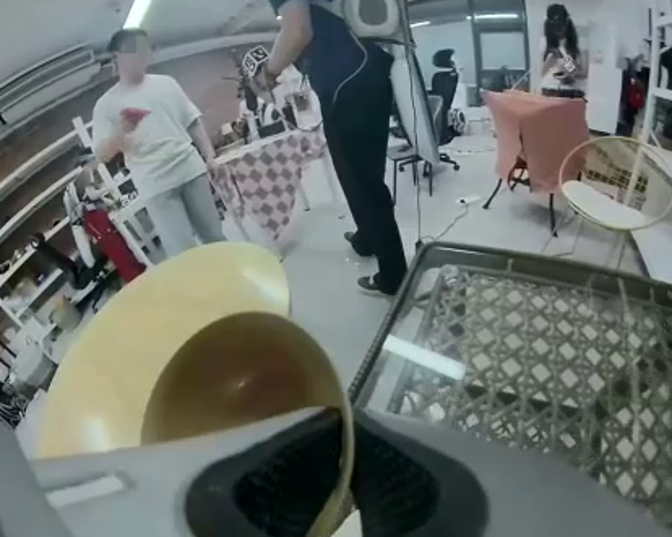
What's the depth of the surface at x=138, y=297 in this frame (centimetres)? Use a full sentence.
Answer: The estimated depth of the surface at x=138, y=297 from the camera is 48.3 cm.
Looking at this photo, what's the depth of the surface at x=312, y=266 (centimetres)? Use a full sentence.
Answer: From the look of it, the surface at x=312, y=266 is 166.8 cm from the camera.
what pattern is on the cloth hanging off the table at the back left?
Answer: It has a checked pattern of light and darker reddish squares.
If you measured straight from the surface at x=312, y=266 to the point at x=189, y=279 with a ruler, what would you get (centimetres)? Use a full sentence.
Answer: A string stretched from the surface at x=312, y=266 to the point at x=189, y=279 would measure 120.5 cm.
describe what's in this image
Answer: A gripper's view of a pale yellow cup or bowl holding brownish liquid beside a glass-topped woven table, with three people standing in a cluttered workshop-like room behind.
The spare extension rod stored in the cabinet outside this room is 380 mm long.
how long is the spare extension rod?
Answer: The spare extension rod is 380 mm long.
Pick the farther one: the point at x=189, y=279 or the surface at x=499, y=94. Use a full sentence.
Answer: Measured from the camera, the farther of the point at x=189, y=279 and the surface at x=499, y=94 is the surface at x=499, y=94.
